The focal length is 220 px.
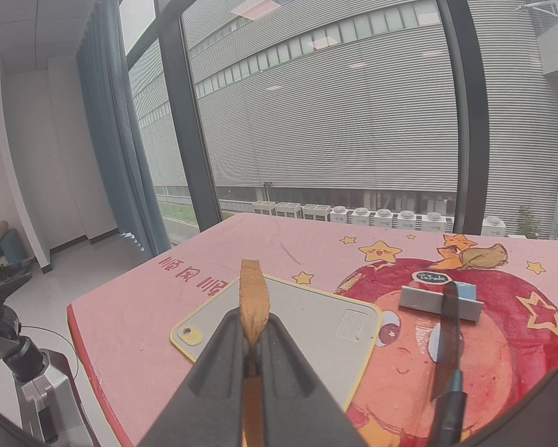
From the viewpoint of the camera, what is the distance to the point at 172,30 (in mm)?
993

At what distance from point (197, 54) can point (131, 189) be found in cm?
126.8

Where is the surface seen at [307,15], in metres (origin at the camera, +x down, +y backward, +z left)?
(-0.854, -0.685, -0.147)

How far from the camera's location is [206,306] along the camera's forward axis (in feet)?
1.111

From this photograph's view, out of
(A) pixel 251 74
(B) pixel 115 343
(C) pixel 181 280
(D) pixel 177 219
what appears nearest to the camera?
(B) pixel 115 343

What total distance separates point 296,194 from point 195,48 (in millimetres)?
1115

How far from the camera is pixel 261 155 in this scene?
1.145 meters

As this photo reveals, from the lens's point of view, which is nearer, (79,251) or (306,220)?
(306,220)

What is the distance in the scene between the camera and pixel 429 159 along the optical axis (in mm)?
721

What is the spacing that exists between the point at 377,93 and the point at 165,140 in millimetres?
1536

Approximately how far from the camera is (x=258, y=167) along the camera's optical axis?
47.05 inches

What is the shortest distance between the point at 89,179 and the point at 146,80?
2.048 meters

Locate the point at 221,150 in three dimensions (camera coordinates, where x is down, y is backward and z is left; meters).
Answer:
(-0.456, -1.311, 0.362)

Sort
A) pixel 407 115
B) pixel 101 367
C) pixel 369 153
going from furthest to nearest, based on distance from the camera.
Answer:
1. pixel 369 153
2. pixel 407 115
3. pixel 101 367

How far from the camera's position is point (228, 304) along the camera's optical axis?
1.118 ft

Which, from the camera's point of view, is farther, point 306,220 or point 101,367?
point 306,220

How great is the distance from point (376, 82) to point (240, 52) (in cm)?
70.6

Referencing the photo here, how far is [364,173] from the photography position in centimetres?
88.9

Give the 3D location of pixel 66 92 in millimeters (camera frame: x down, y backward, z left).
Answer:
(-1775, -1908, 2960)

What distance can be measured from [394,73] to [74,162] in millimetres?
3678

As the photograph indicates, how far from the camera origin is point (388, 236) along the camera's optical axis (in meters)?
0.466

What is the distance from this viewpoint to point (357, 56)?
2.238ft

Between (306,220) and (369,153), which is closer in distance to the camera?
(306,220)
